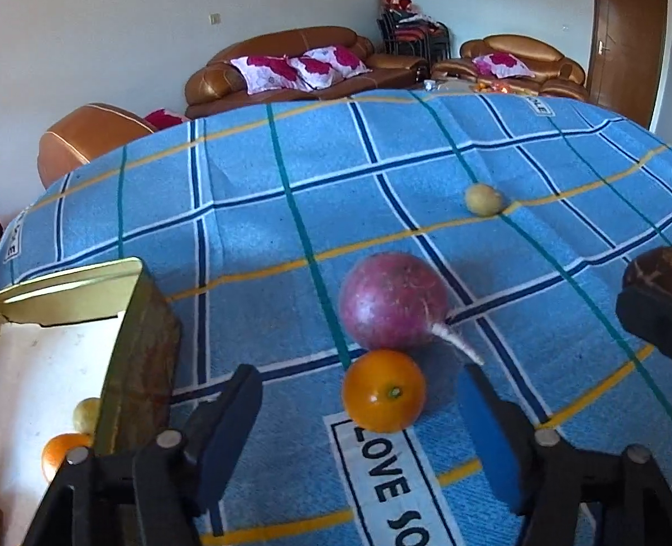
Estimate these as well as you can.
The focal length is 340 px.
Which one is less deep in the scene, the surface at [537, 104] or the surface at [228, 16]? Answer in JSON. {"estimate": "surface at [537, 104]"}
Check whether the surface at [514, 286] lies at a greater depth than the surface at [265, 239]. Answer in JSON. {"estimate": false}
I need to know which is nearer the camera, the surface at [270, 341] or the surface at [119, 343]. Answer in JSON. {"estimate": "surface at [119, 343]"}
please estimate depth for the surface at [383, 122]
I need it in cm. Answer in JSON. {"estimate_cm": 29.2}
